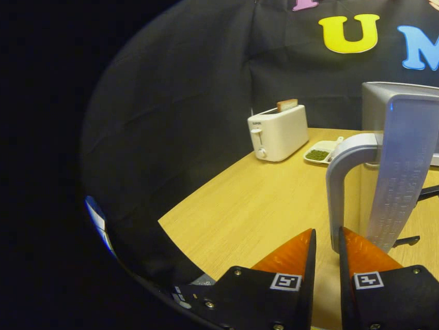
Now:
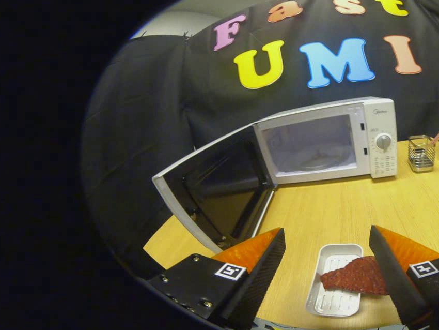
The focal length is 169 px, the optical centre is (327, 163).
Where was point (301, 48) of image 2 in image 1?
[399, 28]
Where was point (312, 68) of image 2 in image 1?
[409, 49]
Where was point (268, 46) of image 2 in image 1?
[361, 16]
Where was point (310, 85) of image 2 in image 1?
[405, 64]
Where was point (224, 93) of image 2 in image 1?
[302, 51]
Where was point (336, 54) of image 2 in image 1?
[434, 43]
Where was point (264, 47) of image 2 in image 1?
[356, 17]
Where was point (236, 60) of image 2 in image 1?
[321, 22]
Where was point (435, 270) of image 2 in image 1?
on the gripper
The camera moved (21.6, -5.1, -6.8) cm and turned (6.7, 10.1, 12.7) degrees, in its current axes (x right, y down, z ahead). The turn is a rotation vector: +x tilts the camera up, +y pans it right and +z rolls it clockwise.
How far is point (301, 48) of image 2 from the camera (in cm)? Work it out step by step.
Match in image 1: (399, 28)
Lens distortion: too large to triangulate
Depth ≈ 67.5 cm
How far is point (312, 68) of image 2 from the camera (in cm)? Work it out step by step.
Match in image 1: (409, 49)
Lens distortion: too large to triangulate
Depth ≈ 72.5 cm
